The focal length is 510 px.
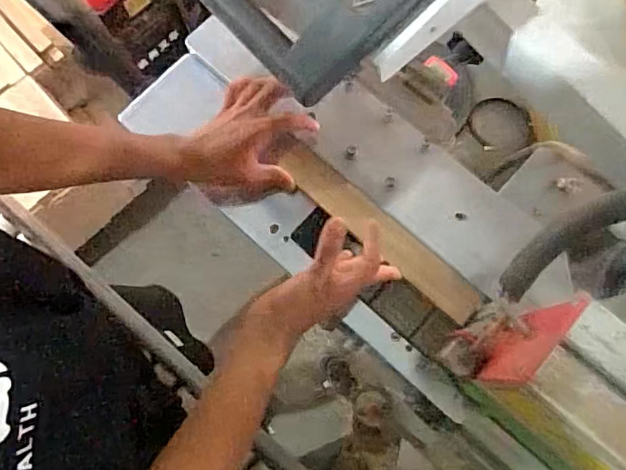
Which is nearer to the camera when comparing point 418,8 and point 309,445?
point 418,8

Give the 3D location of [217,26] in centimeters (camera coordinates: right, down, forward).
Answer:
(-12.9, -28.0, 68.5)

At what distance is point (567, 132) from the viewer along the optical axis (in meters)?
0.480

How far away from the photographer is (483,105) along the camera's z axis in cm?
72.8

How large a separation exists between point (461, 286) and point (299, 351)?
0.975 m

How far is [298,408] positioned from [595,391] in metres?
1.228

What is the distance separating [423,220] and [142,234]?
115.9 cm

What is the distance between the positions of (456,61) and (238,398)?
0.554 metres

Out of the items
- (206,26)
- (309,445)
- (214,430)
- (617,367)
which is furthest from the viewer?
(309,445)

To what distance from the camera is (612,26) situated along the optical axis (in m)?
0.707

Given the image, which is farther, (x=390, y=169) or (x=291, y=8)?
(x=390, y=169)

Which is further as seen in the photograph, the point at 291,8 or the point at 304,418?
the point at 304,418

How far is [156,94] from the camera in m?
1.315

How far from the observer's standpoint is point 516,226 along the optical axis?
0.618 meters

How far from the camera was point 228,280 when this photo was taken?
1562 millimetres

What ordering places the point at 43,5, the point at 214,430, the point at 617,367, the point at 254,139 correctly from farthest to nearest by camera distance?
1. the point at 43,5
2. the point at 254,139
3. the point at 214,430
4. the point at 617,367

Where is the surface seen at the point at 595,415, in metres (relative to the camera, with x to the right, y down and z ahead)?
(0.197, 0.126, 0.352)

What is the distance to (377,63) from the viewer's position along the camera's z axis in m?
0.383

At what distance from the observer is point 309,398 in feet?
4.887

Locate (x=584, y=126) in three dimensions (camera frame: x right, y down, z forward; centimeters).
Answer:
(25.2, -10.1, 46.7)

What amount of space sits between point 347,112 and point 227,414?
387 mm

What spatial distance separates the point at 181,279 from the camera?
5.122 feet

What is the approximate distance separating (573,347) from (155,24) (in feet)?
4.621
